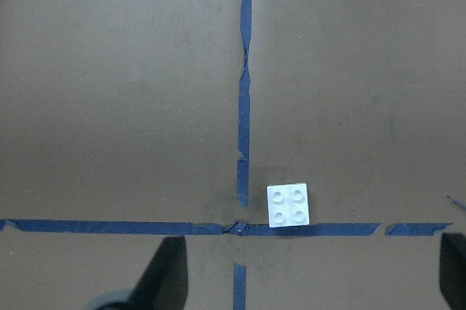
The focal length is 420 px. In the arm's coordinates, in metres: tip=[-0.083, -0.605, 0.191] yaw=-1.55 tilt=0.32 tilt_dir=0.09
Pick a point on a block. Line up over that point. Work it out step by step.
Block: at (288, 200)
Where the gripper would land: (303, 214)
Gap right in the image ≈ -0.012 m
Gap up in the image ≈ 0.011 m
Image right, in the arm's axes = (cos(yaw), sin(yaw)) = (cos(-1.55), sin(-1.55)) = (0.021, -1.000)
Image up, in the arm's axes = (-sin(yaw), cos(yaw)) = (1.000, 0.021)
Move = gap right · image right + gap up · image up = -0.012 · (0.021, -1.000) + 0.011 · (1.000, 0.021) = (0.011, 0.012) m
Goal = tip + move = (-0.083, -0.605) + (0.011, 0.012) = (-0.072, -0.593) m
Length of the move = √(0.011² + 0.012²) = 0.016 m
Already lined up (within 0.02 m)? 0.016 < 0.02, so yes
